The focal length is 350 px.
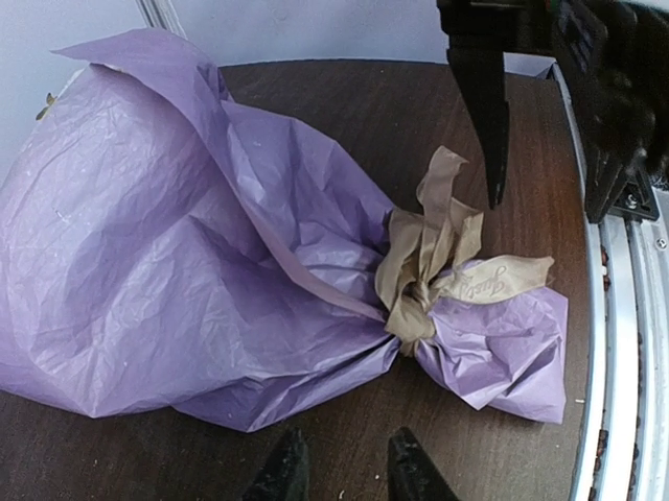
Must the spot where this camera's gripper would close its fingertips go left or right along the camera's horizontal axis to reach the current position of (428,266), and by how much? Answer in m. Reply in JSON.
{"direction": "right", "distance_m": 0.041}

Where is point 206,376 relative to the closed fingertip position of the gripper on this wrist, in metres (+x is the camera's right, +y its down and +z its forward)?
(-0.064, 0.000, 0.054)

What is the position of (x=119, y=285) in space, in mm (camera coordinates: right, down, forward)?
(-113, 12, 153)

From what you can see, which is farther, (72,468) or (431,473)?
(72,468)

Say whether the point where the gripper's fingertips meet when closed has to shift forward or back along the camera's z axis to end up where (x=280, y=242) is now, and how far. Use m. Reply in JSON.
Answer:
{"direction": "forward", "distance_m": 0.067}

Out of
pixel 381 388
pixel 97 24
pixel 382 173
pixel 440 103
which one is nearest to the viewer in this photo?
pixel 381 388

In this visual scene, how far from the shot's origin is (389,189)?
30.1cm

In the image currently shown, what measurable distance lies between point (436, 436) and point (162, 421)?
18.7 cm

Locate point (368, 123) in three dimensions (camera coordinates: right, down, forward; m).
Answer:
(0.028, -0.150, 0.362)

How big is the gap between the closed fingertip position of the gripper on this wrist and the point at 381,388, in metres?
0.119

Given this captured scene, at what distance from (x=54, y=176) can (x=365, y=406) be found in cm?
21.2

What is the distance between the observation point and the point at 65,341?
133mm

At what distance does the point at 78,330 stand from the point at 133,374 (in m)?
0.036

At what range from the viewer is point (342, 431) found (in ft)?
0.643

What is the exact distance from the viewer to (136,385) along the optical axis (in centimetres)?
14.1

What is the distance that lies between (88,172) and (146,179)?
3.1cm

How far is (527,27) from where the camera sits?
0.092m

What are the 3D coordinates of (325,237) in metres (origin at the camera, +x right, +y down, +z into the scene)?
(-0.010, -0.014, 0.202)

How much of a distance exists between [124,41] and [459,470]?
1.049 feet

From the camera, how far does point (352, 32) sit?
0.482 meters

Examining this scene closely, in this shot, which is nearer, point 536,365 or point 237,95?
point 536,365

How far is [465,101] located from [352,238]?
0.118m

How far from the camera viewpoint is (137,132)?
14.6cm

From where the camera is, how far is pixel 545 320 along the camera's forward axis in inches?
6.55

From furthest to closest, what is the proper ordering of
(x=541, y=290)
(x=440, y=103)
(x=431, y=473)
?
1. (x=440, y=103)
2. (x=541, y=290)
3. (x=431, y=473)

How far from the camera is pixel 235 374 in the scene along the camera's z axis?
0.149m

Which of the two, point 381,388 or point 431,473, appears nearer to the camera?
point 431,473
